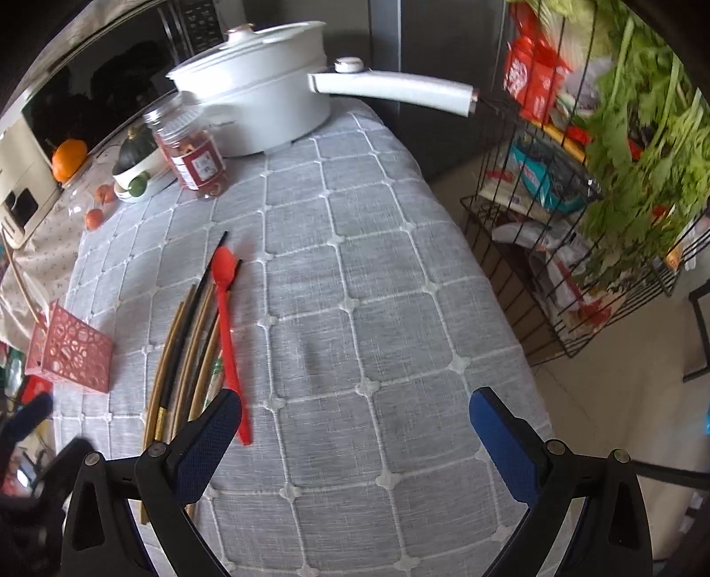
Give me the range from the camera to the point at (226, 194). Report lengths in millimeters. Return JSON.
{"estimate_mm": 302}
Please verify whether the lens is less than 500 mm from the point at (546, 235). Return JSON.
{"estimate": true}
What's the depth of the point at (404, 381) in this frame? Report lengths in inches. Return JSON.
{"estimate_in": 7.7}
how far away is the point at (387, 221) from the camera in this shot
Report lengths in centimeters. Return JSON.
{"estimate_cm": 26.0}
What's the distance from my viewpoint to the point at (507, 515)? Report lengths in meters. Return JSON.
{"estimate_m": 0.136}
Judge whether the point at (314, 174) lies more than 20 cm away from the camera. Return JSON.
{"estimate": true}
